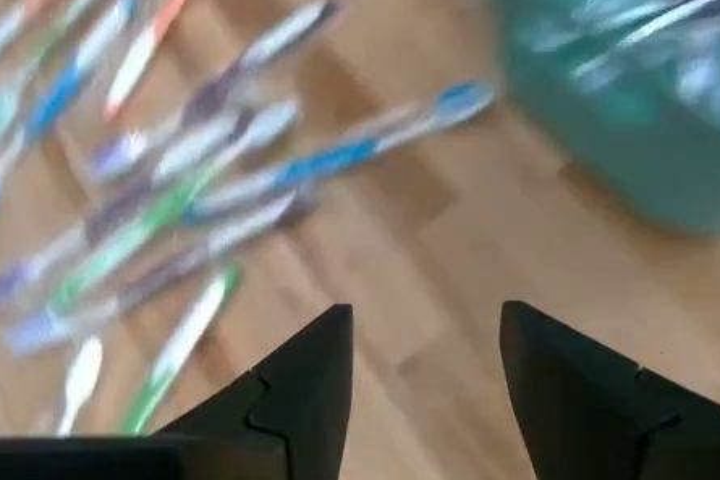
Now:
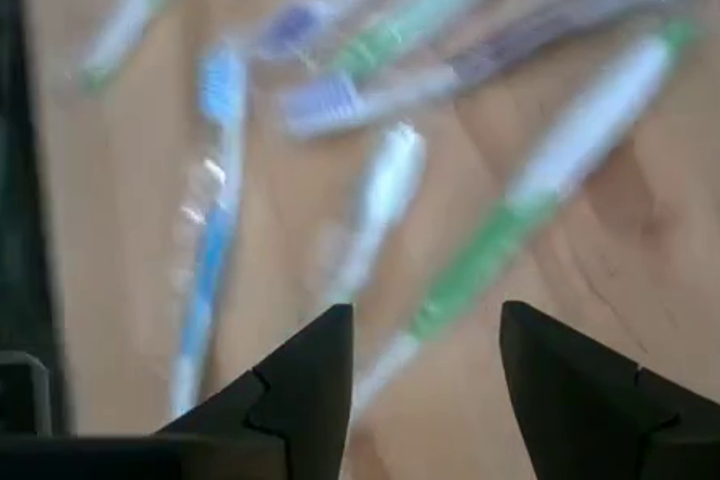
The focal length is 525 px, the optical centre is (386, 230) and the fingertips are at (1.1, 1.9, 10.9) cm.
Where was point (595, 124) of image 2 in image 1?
[194, 324]
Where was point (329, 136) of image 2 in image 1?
[40, 353]
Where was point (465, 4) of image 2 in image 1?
[125, 257]
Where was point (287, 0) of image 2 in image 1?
[6, 259]
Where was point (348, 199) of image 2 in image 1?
[56, 392]
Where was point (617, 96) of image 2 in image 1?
[206, 306]
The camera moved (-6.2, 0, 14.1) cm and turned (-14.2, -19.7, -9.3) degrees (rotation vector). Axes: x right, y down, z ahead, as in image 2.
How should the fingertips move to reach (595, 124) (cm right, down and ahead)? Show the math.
Same point in image 1: (194, 324)
Lens distortion: small
With the camera's turn undone = (194, 324) rotated by (14.2, 19.7, 9.3) degrees = (382, 175)
Shift in x = 382 − 595 = -213 px
Pixels from centre = 382 − 386 = -4 px
Depth = (focal length × move right − pixels from centre × move ahead) / shift = (525 × (-6.2) − (-4) × 14.1) / (-213) = (-3255 − (-56.4)) / (-213) = -3198.6 / (-213) = 15.0 cm
Right of the camera = (x − centre x) × depth / focal length = (595 − 386) × 15.0 / 525 = 6.0 cm
Down from the camera = (y − centre y) × depth / focal length = (124 − 230) × 15.0 / 525 = -3.0 cm
From the fingertips = (right, down, depth) − fingertips = (6.0, -3.0, 15.0) − (1.1, 1.9, 10.9) = (4.9, -4.9, 4.1) cm
Would the fingertips close on that exact spot? no
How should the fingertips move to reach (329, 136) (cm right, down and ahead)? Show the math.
Same point in image 1: (40, 353)
Lens distortion: too large to triangulate
Depth ≈ 19.4 cm
Right of the camera = (x − centre x) × depth / focal length = (329 − 386) × 19.4 / 525 = -2.1 cm
Down from the camera = (y − centre y) × depth / focal length = (136 − 230) × 19.4 / 525 = -3.5 cm
From the fingertips = (right, down, depth) − fingertips = (-2.1, -3.5, 19.4) − (1.1, 1.9, 10.9) = (-3.2, -5.4, 8.5) cm
Would the fingertips close on that exact spot? no
